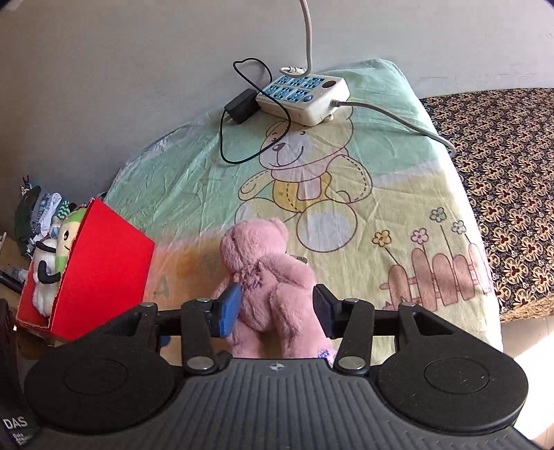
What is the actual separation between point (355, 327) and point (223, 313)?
53 millimetres

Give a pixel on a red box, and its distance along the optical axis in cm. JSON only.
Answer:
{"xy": [103, 270], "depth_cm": 27.4}

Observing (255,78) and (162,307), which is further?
(255,78)

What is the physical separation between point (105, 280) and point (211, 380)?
0.306 metres

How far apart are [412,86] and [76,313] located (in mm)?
699

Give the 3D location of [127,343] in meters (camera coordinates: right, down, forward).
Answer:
(-0.042, 0.033, 0.058)

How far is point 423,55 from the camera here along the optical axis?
1.243ft

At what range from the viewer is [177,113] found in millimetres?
547

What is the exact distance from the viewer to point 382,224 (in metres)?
0.233

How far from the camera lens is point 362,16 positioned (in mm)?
339

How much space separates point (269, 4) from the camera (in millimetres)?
339

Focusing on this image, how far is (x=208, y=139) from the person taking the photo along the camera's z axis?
1.586 ft

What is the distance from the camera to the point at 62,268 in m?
0.235

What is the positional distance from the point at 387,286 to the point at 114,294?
319 mm

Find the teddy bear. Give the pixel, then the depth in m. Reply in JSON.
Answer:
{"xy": [270, 277], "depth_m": 0.212}

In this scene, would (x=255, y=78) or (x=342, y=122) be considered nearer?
(x=342, y=122)

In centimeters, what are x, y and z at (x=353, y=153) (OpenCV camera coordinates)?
(9.1, -8.7, 29.7)

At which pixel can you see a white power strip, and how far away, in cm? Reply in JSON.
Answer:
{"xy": [301, 93], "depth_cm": 36.3}

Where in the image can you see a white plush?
[44, 299]

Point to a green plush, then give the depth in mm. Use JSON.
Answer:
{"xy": [69, 232], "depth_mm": 251}

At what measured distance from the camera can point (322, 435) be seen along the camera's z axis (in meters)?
0.035

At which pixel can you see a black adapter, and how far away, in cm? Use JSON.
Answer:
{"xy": [240, 105], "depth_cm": 43.8}

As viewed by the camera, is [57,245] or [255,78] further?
[255,78]
